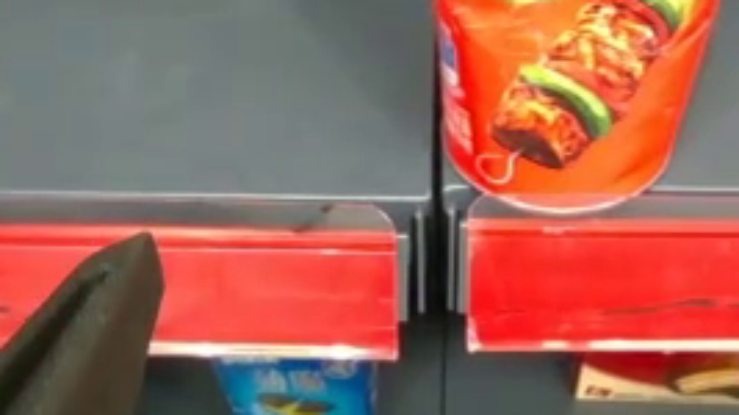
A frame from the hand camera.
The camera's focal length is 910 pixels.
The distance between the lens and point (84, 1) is 0.326 m.
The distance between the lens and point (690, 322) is 0.250 m.
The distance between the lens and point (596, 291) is 0.250 m.
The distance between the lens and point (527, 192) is 0.242 m.
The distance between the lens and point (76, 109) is 0.290 m.
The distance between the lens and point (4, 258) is 0.265 m.
